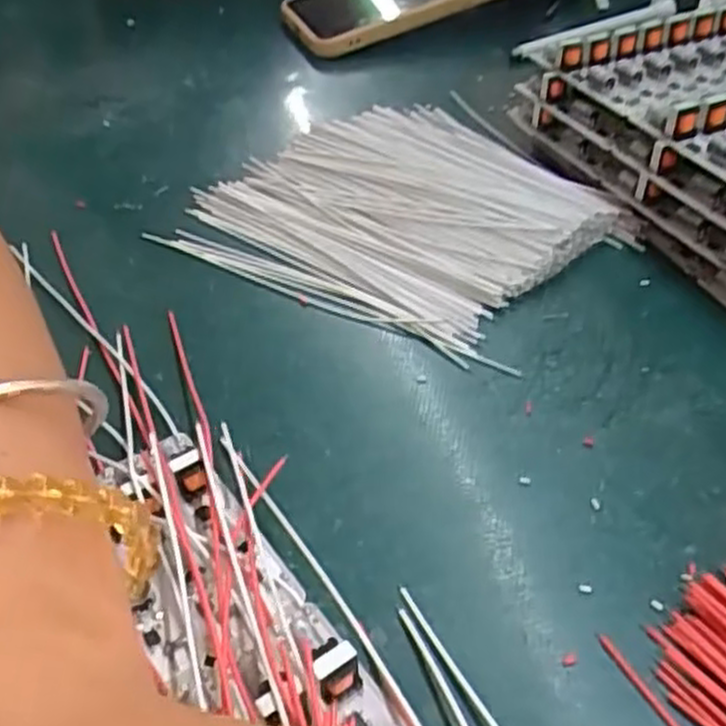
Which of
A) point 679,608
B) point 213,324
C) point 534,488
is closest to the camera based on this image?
point 679,608

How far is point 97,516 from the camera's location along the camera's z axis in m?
0.176

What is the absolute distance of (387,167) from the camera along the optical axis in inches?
13.98

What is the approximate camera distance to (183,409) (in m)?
0.268

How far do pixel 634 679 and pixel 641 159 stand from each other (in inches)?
7.66

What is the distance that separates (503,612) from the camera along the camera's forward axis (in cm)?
21.0

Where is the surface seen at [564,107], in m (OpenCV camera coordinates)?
(0.086, -0.110, 0.340)

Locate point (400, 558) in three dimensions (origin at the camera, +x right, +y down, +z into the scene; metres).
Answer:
(0.010, 0.054, 0.223)

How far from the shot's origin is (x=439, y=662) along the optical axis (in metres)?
0.199

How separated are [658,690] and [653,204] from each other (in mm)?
187

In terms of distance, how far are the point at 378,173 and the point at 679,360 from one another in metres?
0.155

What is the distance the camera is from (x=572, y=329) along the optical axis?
0.284m

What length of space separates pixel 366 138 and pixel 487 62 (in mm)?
105

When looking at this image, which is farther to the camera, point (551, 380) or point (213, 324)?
point (213, 324)

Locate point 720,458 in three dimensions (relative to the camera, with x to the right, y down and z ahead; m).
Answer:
(0.106, 0.028, 0.239)

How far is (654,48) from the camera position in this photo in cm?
34.0

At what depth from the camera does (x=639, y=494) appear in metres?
0.234

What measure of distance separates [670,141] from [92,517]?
0.785 ft

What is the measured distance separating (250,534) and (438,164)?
7.79 inches

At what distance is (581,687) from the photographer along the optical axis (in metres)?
0.194

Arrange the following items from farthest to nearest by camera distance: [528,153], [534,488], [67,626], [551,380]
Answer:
[528,153] > [551,380] > [534,488] > [67,626]

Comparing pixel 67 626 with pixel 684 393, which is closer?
pixel 67 626

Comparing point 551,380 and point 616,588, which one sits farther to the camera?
point 551,380
